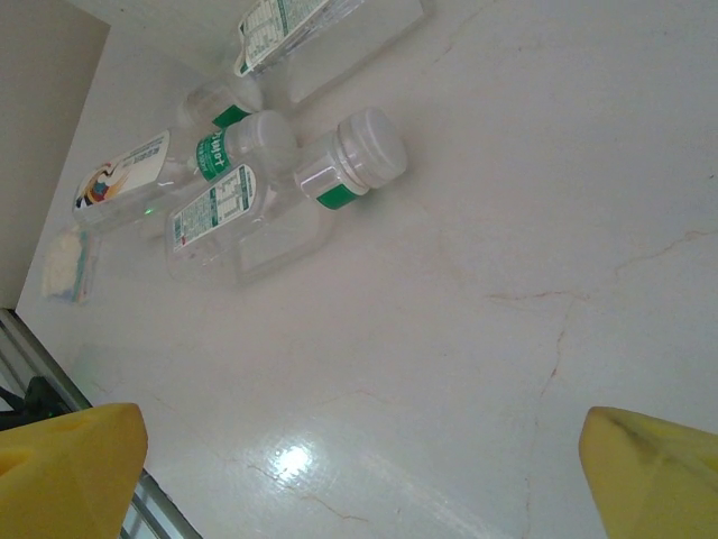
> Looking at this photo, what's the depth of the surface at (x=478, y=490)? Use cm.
19.8 centimetres or so.
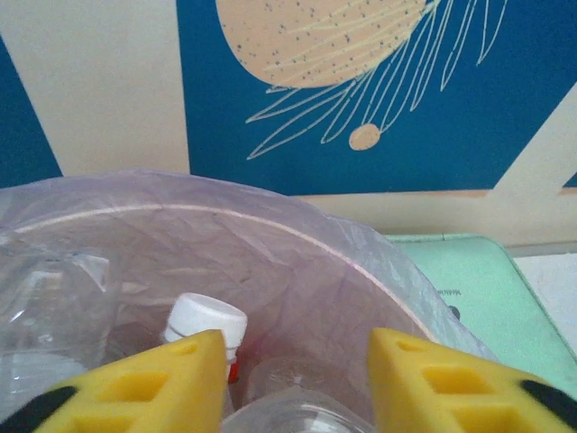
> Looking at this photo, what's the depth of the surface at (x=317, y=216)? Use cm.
18.2 centimetres or so.
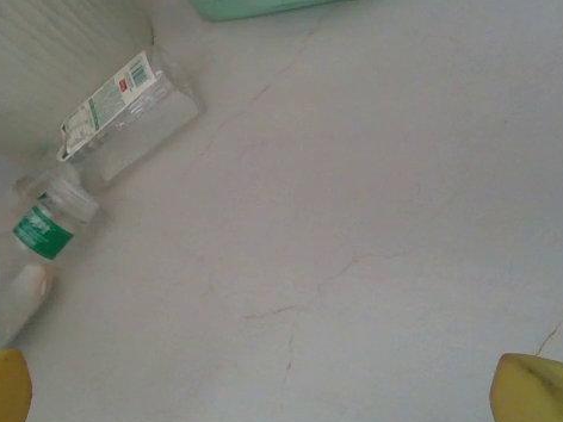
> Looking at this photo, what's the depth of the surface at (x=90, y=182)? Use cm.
41.5 centimetres or so.
